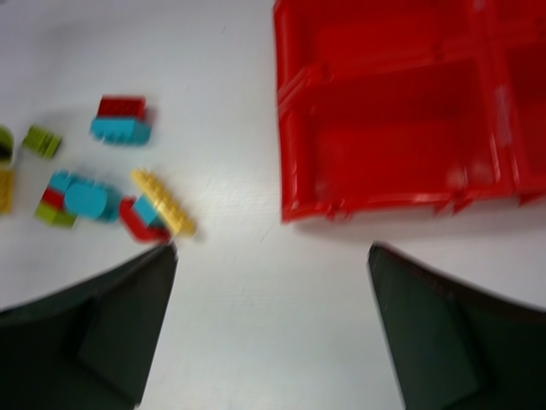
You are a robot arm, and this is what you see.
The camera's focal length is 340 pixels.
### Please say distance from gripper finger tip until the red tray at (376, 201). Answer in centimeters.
13

